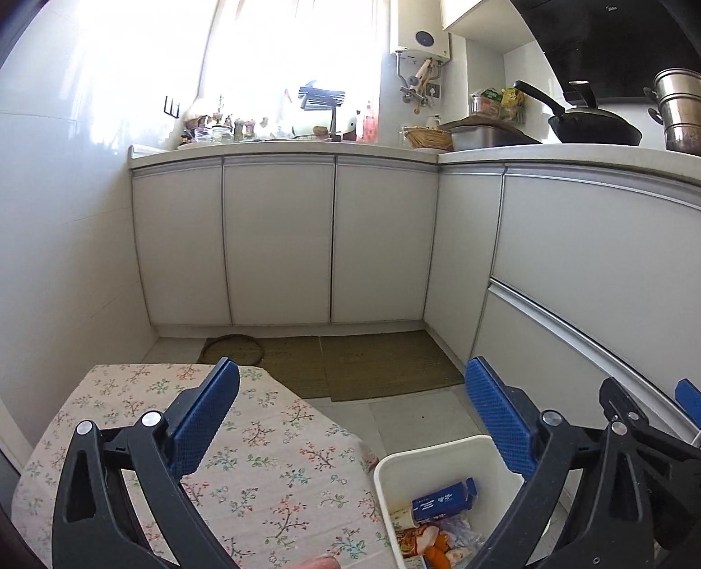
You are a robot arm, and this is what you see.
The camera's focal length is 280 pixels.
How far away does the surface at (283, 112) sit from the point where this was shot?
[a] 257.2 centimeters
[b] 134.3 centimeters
b
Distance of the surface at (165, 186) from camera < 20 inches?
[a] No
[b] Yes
a
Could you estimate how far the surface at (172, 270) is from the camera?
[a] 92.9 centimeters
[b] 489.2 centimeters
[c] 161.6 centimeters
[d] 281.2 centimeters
a
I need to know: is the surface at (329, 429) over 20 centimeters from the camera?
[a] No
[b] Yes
b
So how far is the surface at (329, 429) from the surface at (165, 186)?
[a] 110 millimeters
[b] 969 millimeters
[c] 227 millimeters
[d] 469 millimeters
b
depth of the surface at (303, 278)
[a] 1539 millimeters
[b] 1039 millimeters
b
